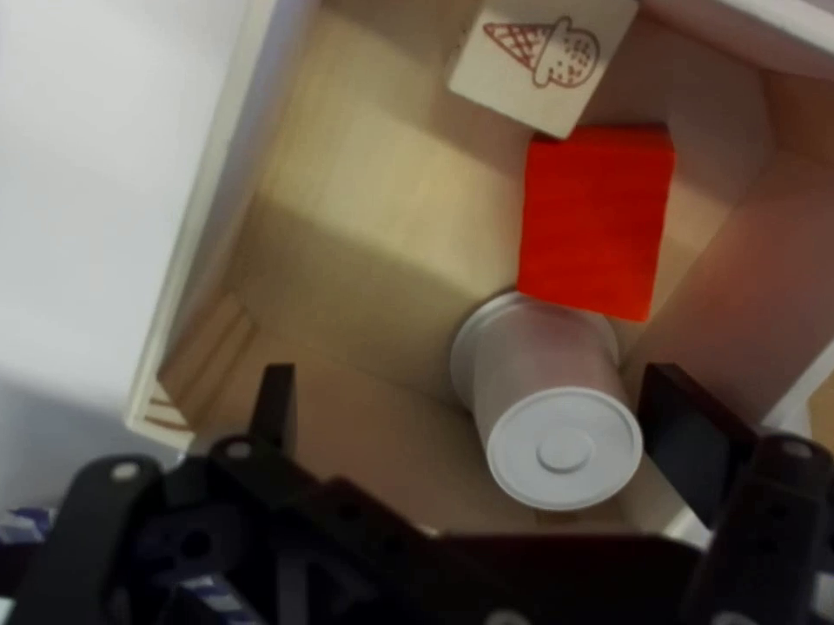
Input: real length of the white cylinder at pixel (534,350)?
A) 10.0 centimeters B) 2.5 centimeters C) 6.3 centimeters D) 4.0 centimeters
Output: C
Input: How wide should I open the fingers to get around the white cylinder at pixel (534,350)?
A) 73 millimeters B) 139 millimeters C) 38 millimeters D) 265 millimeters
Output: C
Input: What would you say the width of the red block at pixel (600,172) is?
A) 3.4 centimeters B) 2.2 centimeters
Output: A
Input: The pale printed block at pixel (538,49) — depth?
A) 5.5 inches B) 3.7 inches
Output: A
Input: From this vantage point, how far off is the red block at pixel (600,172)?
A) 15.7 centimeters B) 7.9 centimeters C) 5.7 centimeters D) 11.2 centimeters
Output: A
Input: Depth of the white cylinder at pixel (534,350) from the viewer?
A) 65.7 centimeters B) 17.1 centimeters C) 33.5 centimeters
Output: B
